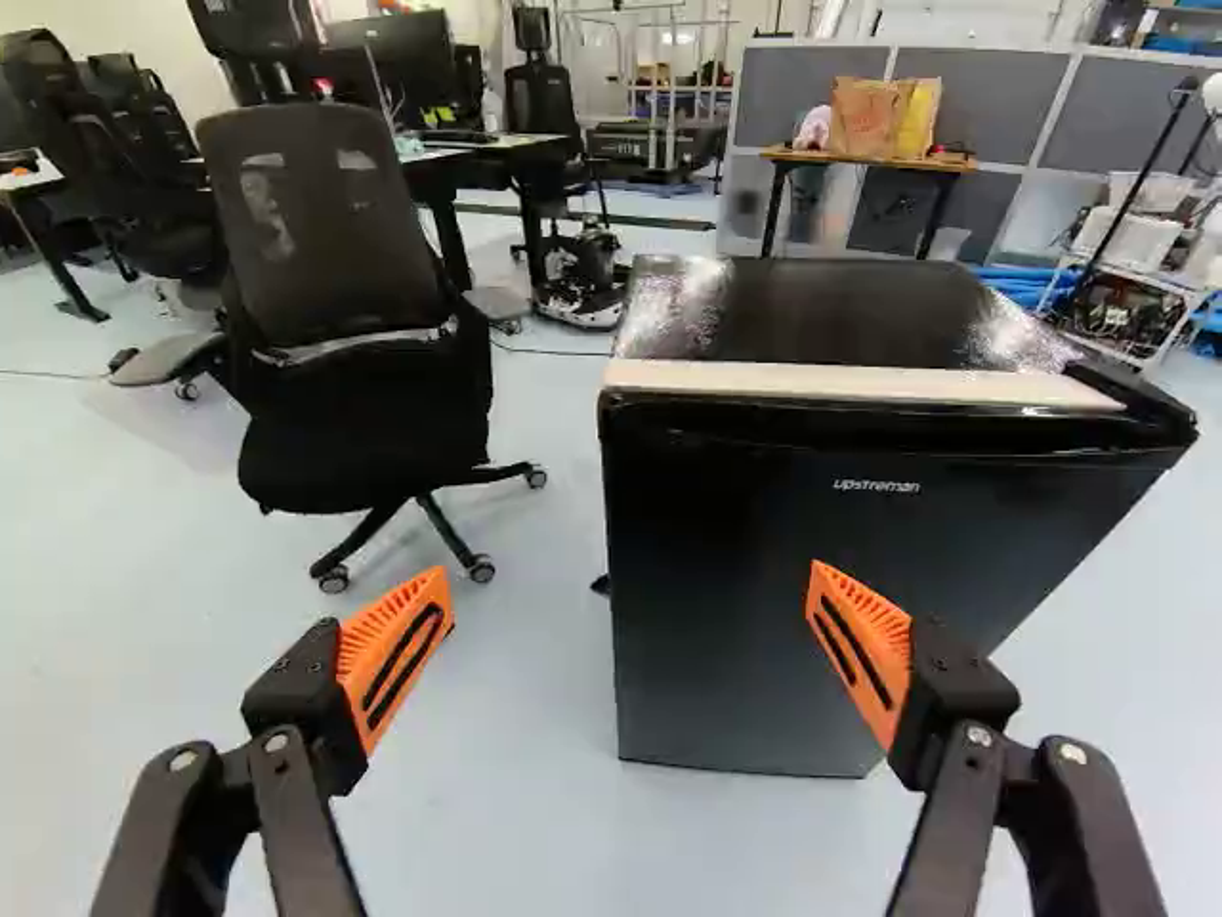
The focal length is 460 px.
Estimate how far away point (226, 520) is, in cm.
135.2
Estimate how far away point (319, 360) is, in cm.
98.2
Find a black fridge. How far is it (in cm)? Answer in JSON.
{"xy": [871, 419], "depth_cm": 35.9}
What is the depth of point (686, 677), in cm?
63.2
